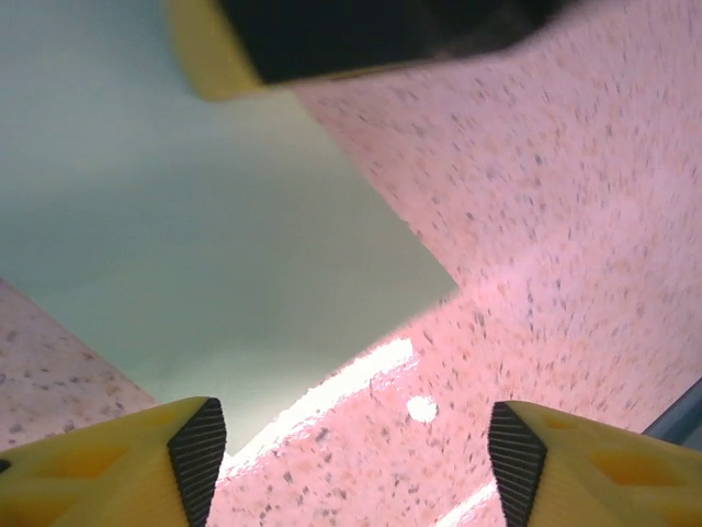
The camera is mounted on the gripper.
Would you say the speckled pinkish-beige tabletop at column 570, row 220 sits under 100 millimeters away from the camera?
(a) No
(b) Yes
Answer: a
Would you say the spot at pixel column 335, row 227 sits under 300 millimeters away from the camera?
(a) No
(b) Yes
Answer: b
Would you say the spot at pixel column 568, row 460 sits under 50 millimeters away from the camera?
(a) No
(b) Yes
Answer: a
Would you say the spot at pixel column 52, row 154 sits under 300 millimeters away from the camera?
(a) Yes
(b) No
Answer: a
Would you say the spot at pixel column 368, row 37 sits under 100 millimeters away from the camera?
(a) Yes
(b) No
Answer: a
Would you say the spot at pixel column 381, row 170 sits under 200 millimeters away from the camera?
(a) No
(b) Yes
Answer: b
